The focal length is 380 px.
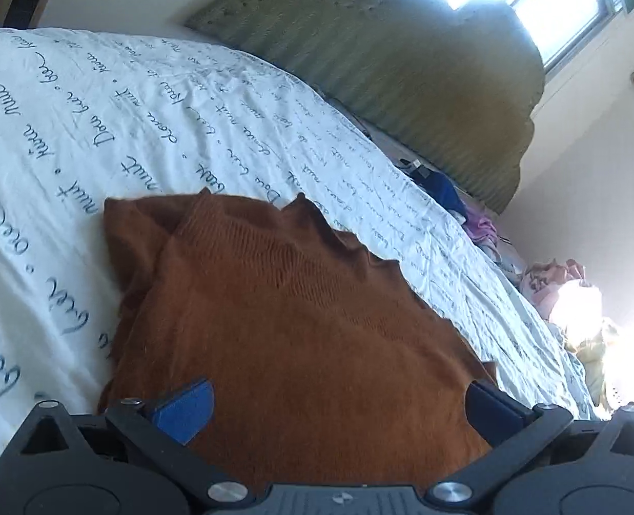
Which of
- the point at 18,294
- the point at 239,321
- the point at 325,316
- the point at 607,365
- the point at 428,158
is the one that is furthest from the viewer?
the point at 428,158

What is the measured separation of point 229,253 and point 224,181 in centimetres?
11.0

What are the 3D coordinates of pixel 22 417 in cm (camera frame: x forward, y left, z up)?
(12.0, 13.2, -6.6)

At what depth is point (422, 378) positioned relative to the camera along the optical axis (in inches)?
13.43

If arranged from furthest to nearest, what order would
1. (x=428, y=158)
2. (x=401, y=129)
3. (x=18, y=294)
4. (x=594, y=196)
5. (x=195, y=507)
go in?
(x=594, y=196) → (x=428, y=158) → (x=401, y=129) → (x=18, y=294) → (x=195, y=507)

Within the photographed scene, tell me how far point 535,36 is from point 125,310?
1.939m

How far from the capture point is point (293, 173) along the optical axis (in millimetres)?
481

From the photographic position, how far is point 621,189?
180.6 cm

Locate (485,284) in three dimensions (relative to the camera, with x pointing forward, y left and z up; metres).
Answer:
(0.724, -0.342, -0.050)

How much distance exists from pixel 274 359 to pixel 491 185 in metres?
2.138

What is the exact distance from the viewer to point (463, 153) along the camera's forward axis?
172.4 cm

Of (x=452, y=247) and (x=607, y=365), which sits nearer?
(x=452, y=247)

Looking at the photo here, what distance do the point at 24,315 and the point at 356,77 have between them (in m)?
1.263

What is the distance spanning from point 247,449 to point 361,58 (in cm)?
124.4

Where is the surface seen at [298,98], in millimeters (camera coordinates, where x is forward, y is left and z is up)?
(694, 38, 308)

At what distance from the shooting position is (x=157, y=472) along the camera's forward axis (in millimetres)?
62

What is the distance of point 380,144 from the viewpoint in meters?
1.293

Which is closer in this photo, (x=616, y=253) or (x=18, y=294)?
(x=18, y=294)

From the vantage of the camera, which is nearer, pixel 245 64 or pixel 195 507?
pixel 195 507

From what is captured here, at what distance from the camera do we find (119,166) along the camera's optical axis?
27.7 centimetres

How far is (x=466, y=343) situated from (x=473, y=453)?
17.2cm

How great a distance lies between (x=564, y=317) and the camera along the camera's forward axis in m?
0.971

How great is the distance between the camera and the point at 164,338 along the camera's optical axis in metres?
0.178
